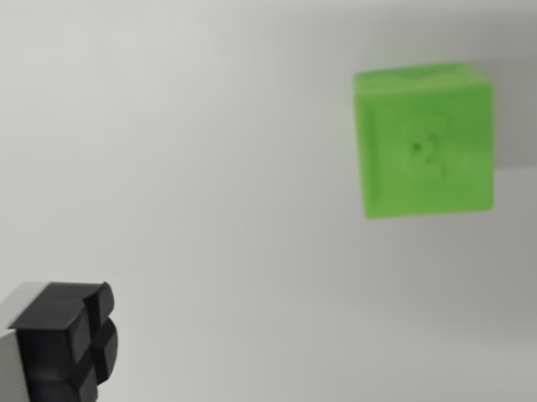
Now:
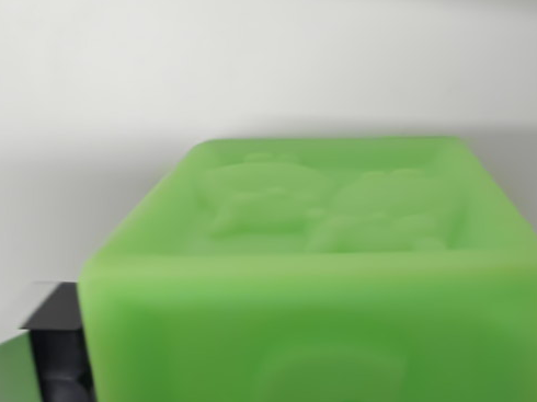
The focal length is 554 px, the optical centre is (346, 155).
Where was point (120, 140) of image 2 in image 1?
[321, 73]
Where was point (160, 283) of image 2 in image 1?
[372, 96]
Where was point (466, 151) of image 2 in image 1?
[463, 65]
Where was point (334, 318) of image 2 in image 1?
[424, 104]
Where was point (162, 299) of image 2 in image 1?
[373, 101]
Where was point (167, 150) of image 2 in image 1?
[340, 76]
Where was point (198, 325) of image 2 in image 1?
[384, 109]
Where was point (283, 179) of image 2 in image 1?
[395, 76]
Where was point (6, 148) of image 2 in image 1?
[275, 80]
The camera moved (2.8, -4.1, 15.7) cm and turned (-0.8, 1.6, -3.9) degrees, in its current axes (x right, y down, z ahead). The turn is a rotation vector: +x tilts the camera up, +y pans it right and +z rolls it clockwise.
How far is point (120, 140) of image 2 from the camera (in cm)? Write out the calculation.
In image 1: (321, 73)
Lens distortion: small
Without the rotation = (321, 73) rotated by (0.8, -1.6, 3.9) degrees = (311, 63)
Disparity in x = 311 - 120 = 191 px
Pixels from centre = 311 - 346 = -35 px
Depth = (focal length * move right - pixels from centre * move ahead) / disparity = (554 * 2.8 - (-35) * 15.7) / 191 = (1551.2 - (-549.5)) / 191 = 2100.7 / 191 = 11.0 cm
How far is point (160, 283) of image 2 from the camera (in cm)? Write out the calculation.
In image 1: (372, 96)
Lens distortion: small
Without the rotation = (372, 96) rotated by (0.8, -1.6, 3.9) degrees = (361, 90)
Disparity in x = 361 - 160 = 201 px
Pixels from centre = 361 - 346 = 15 px
Depth = (focal length * move right - pixels from centre * move ahead) / disparity = (554 * 2.8 - 15 * 15.7) / 201 = (1551.2 - 235.5) / 201 = 1315.7 / 201 = 6.5 cm
